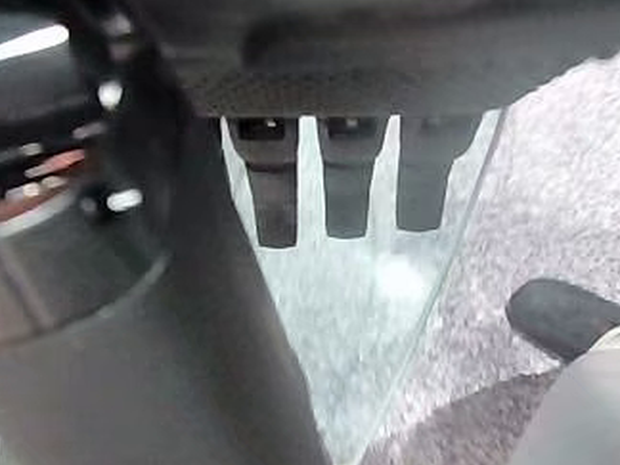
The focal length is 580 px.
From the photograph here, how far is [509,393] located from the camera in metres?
0.60

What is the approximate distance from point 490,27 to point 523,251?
0.58 metres

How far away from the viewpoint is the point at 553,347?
1.894 ft

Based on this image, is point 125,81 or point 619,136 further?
point 619,136

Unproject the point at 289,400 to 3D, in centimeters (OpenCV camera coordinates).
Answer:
(-0.3, 2.5, 8.3)

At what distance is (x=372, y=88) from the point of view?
0.07 metres

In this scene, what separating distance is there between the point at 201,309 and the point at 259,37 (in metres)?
0.03

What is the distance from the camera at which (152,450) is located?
69 mm

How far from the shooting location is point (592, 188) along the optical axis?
1.915ft

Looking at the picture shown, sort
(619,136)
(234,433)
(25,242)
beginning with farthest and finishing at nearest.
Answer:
(619,136) → (234,433) → (25,242)

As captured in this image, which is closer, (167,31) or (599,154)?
(167,31)

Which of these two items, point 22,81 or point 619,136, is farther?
point 619,136

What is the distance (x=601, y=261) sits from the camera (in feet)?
1.89

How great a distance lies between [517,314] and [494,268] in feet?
0.17

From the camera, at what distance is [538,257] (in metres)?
0.60

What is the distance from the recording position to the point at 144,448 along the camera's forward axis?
0.07 metres

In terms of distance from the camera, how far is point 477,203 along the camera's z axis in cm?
62.7

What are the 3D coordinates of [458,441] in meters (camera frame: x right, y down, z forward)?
(0.163, 0.228, 0.619)

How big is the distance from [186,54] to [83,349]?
1.31 inches

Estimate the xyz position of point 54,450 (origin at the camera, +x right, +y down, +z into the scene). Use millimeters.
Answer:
(-30, 26, 66)

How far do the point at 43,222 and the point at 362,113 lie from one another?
0.05m

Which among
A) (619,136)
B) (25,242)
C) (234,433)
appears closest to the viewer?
(25,242)
